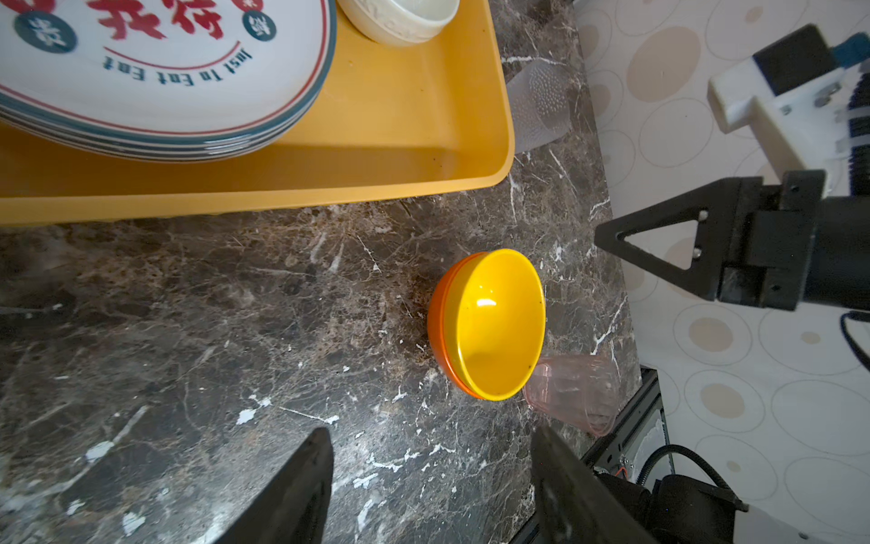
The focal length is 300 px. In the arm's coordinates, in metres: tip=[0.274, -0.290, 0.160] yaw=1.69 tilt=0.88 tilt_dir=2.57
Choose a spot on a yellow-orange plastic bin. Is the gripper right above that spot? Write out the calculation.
Yellow-orange plastic bin: pixel (406, 129)
Spot straight below the gripper: (295, 383)
Error right in the image ~ 0.082 m
Error up in the image ~ 0.207 m
Image right, in the arm's axes = (cos(yaw), sin(yaw)) = (cos(1.69), sin(1.69)) = (-0.119, 0.993)
Image up, in the arm's axes = (-sin(yaw), cos(yaw)) = (-0.993, -0.119)
Move = error right * image right + error up * image up = 0.082 * (-0.119, 0.993) + 0.207 * (-0.993, -0.119) = (-0.215, 0.057) m
Goal = tip + move = (0.274, -0.290) + (-0.215, 0.057) = (0.059, -0.233) m
Length of the move = sqrt((-0.215)**2 + 0.057**2) = 0.222 m
Lined up (within 0.02 m)? 0.222 >= 0.02, so no
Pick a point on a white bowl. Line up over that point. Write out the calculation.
White bowl: pixel (400, 23)
Spot straight below the gripper: (295, 383)
Error right in the image ~ 0.040 m
Error up in the image ~ 0.240 m
Image right, in the arm's axes = (cos(yaw), sin(yaw)) = (cos(1.69), sin(1.69)) = (-0.119, 0.993)
Image up, in the arm's axes = (-sin(yaw), cos(yaw)) = (-0.993, -0.119)
Move = error right * image right + error up * image up = 0.040 * (-0.119, 0.993) + 0.240 * (-0.993, -0.119) = (-0.243, 0.011) m
Goal = tip + move = (0.274, -0.290) + (-0.243, 0.011) = (0.031, -0.279) m
Length of the move = sqrt((-0.243)**2 + 0.011**2) = 0.243 m
Lined up before moving (within 0.02 m)? 0.243 >= 0.02, so no
